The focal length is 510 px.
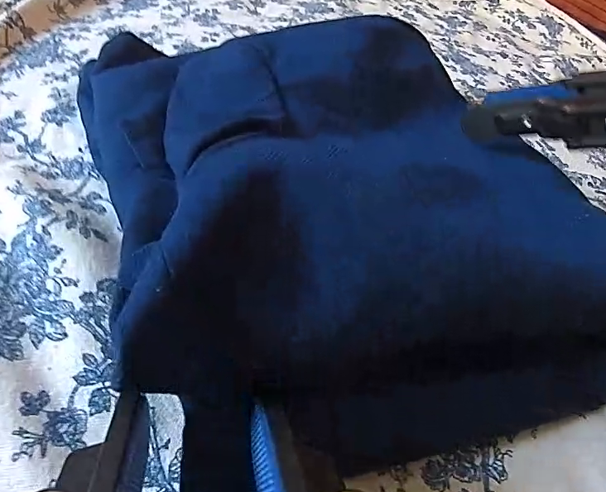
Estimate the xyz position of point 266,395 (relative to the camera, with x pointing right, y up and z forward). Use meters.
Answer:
(-0.008, -0.035, 0.116)

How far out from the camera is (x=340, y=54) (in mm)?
287

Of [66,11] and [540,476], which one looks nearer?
[540,476]

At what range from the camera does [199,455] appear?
4.52 inches

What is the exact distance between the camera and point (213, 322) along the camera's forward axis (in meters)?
0.114

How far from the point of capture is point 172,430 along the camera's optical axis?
13.5 cm

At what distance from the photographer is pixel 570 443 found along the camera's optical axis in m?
0.166

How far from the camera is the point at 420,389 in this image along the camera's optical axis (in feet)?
0.472

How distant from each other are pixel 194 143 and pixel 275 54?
11.2cm

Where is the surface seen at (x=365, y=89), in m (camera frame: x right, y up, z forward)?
(0.036, 0.085, 0.268)

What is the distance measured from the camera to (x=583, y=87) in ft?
0.806

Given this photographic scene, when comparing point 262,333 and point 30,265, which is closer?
point 262,333

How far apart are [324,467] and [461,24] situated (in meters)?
0.750

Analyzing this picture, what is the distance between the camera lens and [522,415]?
0.522ft

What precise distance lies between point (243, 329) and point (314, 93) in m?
0.169

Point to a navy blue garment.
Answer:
(339, 223)

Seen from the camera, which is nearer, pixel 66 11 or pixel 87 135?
pixel 87 135

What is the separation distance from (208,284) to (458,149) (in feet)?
0.526
